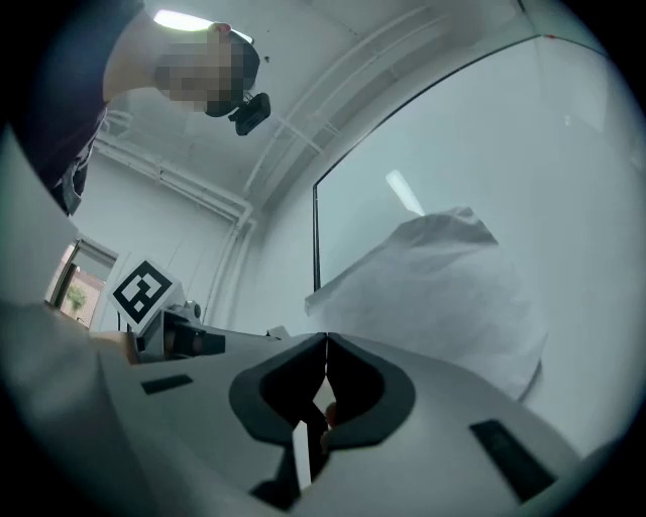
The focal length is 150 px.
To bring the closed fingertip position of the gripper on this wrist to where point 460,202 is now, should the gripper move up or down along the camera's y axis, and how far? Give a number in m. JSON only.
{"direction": "up", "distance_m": 0.122}

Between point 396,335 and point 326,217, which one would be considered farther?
point 326,217

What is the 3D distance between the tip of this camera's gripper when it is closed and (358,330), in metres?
0.106

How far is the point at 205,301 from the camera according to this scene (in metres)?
1.344

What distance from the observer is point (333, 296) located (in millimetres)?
240

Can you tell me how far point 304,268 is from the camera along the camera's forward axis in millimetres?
1026

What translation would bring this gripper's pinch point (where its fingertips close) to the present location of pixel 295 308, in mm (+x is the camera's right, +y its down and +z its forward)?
(-188, 265, 824)

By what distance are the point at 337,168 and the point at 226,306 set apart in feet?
5.543

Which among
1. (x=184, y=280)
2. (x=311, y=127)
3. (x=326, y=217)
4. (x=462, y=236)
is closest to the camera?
(x=462, y=236)

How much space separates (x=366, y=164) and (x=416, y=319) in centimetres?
35.1

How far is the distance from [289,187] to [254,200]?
2.000 feet

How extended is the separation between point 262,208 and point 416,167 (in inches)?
107.77

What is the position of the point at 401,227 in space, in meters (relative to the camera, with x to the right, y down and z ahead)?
(0.087, -0.036, 0.165)

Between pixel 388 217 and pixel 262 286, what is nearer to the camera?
pixel 388 217

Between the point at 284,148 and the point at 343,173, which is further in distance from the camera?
the point at 284,148

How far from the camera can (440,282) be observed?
0.417 feet

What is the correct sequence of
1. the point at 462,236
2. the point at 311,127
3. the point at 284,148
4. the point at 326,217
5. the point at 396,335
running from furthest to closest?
the point at 284,148
the point at 311,127
the point at 326,217
the point at 396,335
the point at 462,236

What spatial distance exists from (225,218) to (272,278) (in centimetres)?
135.0

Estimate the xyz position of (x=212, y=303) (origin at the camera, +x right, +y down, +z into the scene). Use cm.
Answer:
(-119.6, 47.6, 135.8)

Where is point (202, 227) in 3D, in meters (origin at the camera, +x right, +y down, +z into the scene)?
(-1.615, -0.400, 1.657)

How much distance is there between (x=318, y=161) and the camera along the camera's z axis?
177.6cm

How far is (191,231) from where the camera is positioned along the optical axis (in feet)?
4.994

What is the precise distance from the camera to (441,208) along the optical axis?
0.540ft

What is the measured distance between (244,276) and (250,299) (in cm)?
31.2

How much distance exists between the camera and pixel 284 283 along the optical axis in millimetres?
1175

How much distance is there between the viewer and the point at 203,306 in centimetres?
130.5

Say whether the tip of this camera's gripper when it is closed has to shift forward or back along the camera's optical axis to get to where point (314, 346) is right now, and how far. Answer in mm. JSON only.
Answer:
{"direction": "back", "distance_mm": 20}
